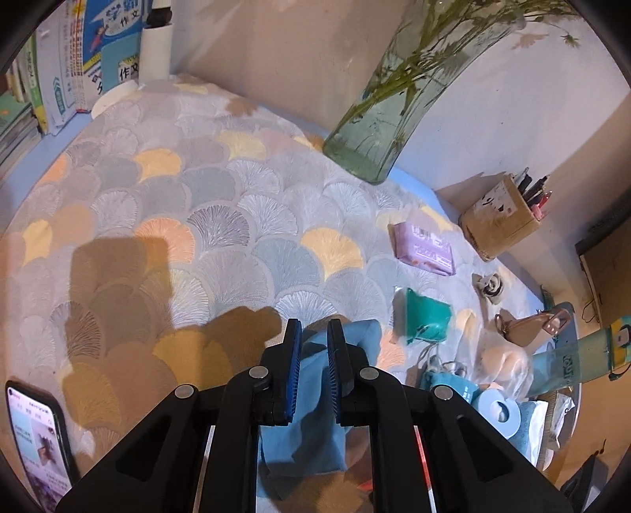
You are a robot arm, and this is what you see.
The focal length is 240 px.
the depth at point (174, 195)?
About 17.7 cm.
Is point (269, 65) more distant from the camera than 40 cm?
No.
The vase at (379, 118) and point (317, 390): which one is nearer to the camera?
Point (317, 390).
